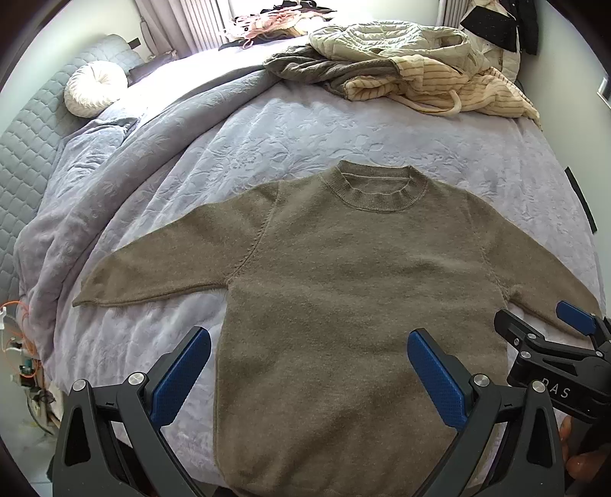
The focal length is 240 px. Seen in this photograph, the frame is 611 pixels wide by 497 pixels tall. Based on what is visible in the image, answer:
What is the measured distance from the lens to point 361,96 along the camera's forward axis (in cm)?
46.5

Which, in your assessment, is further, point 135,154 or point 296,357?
point 135,154

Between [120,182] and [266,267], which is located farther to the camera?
[120,182]

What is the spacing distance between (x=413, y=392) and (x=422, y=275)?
0.530 feet

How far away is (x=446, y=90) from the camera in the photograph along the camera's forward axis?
40.9cm

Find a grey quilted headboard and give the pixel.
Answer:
(27, 129)

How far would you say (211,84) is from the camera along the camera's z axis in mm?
497

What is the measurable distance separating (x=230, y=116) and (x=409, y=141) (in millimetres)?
446

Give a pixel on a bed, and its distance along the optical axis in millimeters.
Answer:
(343, 126), 433 millimeters

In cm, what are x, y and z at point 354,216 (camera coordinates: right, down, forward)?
(7.3, -6.8, 35.4)

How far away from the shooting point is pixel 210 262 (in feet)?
1.14

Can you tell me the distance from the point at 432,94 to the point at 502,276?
0.47 metres

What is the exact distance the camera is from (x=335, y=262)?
1.075 feet

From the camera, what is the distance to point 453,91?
405 millimetres

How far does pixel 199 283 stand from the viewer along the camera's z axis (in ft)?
1.10

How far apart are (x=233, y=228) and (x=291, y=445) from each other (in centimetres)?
32.8

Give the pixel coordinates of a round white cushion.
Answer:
(95, 88)

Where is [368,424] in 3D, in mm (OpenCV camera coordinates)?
(74, 196, 227)

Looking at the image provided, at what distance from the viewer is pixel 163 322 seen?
1.042ft
